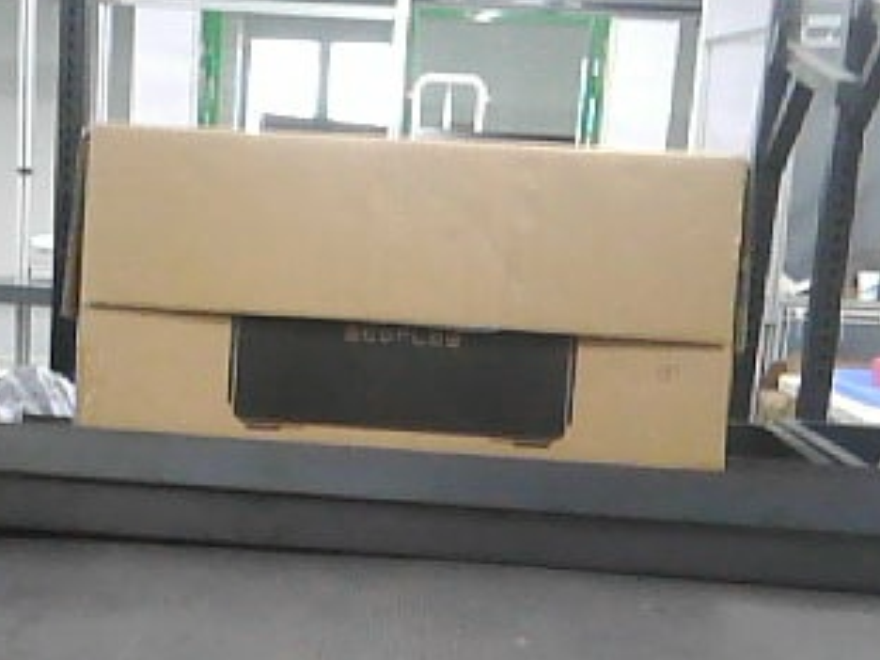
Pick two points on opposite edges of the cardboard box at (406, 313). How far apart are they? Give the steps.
Real span ≈ 21.0 cm
Edges: (398, 446), (417, 142)
Span in pixels = √((417 − 398)² + (446 − 142)²) = 305 px
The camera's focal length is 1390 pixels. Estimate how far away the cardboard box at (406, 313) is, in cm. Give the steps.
Depth = focal length × real span / span in pixels = 1390 × 21.0 / 305 = 95.7 cm
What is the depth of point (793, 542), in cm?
96.8
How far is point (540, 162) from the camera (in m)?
0.95
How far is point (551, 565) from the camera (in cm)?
97.1
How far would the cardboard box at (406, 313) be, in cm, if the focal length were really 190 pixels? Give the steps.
Depth = focal length × real span / span in pixels = 190 × 21.0 / 305 = 13.1 cm
